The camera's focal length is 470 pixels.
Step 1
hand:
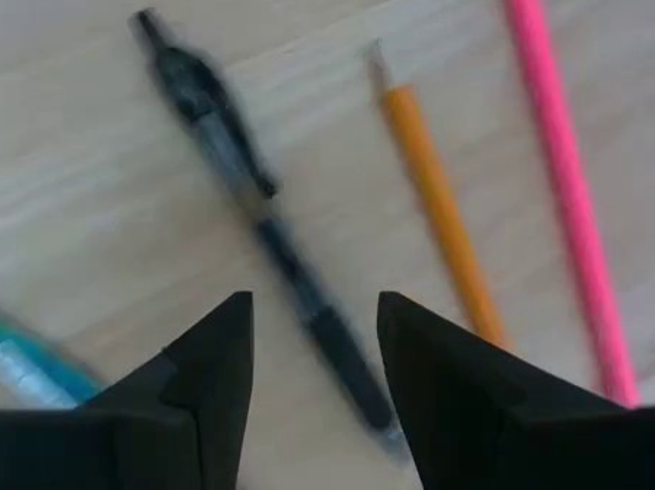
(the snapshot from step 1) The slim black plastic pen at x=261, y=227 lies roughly 1.1 inches from the fingertips.
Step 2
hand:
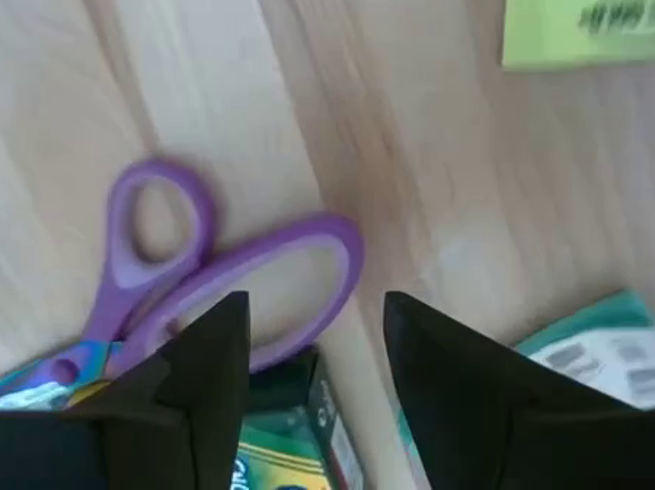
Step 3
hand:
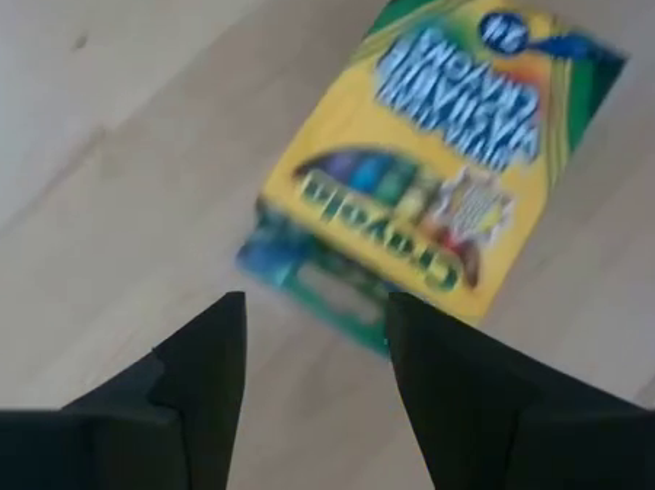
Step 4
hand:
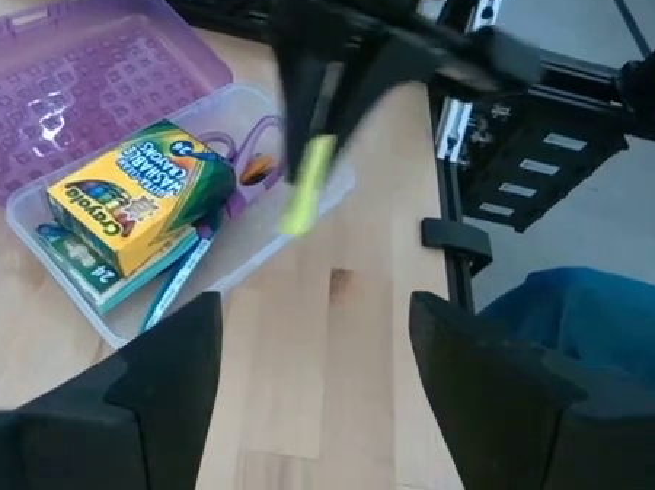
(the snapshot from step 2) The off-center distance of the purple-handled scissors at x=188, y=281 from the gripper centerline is 1.4 inches left.
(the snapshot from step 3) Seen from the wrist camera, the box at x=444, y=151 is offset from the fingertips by 1.6 inches right.
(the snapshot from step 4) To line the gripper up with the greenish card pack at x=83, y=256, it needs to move 5.0 inches left.
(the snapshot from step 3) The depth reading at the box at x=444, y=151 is 5.6 inches.
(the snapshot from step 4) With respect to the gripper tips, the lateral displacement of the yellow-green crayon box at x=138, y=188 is 3.8 inches left.
